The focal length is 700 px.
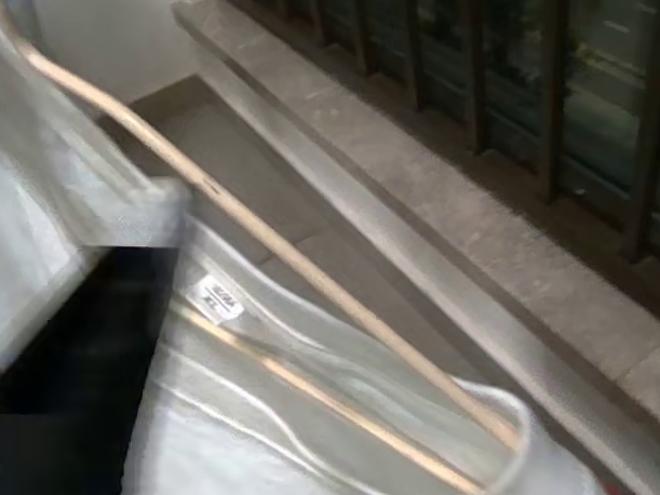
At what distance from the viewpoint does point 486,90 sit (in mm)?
844

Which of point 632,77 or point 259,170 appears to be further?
point 259,170

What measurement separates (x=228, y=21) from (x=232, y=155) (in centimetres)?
27.6

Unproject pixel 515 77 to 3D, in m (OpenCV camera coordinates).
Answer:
(0.216, -0.198, 0.786)

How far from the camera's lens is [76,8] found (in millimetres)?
1417

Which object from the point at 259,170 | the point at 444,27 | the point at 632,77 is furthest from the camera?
the point at 259,170

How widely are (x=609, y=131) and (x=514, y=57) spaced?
0.144m

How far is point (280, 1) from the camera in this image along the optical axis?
1223mm

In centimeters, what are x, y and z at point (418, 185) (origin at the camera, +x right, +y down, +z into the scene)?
(12.1, -8.5, 93.4)

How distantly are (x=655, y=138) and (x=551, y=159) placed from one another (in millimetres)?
164

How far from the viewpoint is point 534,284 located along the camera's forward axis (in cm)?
77.7

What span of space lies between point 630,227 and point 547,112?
15.2 centimetres

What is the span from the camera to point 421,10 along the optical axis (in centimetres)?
88.1

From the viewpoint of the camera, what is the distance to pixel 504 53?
77.8 cm

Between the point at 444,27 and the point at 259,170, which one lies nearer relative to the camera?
the point at 444,27

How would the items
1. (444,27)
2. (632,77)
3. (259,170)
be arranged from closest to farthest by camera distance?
(632,77)
(444,27)
(259,170)

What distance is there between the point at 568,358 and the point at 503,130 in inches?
11.69

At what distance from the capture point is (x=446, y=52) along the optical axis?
88.7 centimetres

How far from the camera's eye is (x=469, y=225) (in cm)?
86.2

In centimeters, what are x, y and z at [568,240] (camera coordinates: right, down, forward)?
(27.6, -0.8, 78.3)

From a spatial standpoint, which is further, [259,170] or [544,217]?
[259,170]

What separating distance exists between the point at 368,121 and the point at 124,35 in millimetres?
711

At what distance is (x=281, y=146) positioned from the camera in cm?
139.7
